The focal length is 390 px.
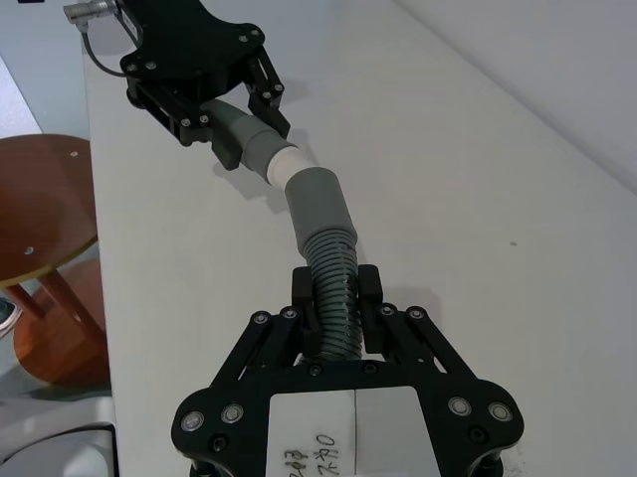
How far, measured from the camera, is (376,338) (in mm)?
150

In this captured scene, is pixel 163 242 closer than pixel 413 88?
Yes

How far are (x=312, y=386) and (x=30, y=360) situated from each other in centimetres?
107.6

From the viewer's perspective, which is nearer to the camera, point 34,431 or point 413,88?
point 413,88

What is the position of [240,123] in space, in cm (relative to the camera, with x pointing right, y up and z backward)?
(-4.6, 6.6, -22.3)

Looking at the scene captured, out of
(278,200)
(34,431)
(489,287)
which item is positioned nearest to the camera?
(489,287)

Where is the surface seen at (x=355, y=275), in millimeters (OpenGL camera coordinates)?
(15, -16, -168)

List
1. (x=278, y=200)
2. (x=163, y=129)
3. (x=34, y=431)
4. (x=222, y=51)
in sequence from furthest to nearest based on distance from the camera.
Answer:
(x=34, y=431) > (x=163, y=129) > (x=278, y=200) > (x=222, y=51)

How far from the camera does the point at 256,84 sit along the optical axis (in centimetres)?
23.4

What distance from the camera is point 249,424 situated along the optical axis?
0.336 ft

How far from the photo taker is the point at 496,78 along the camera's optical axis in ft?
1.596

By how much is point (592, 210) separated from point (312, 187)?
0.289 metres

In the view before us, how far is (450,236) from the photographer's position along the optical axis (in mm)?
332

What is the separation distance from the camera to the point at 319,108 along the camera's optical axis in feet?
1.455

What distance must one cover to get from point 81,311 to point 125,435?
0.668 meters

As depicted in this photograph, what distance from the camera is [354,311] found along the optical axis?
16.0 cm

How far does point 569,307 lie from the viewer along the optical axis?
289mm

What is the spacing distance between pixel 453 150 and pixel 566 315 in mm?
188

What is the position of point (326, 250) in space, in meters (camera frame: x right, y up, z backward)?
(0.003, -0.006, -0.172)

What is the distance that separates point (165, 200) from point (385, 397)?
318 millimetres

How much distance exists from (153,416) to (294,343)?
0.525ft

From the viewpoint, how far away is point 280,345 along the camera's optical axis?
0.459 ft

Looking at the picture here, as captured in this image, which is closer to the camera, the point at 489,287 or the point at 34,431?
the point at 489,287
